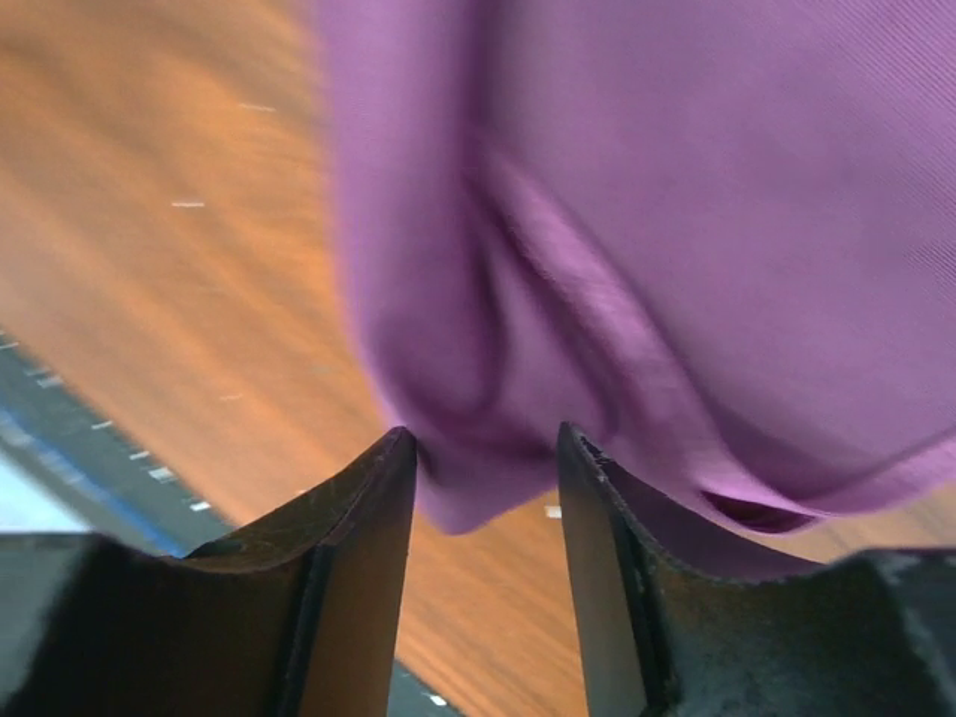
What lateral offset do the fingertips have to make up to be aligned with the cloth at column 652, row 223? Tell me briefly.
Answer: Roughly 1.4 in right for the cloth at column 652, row 223.
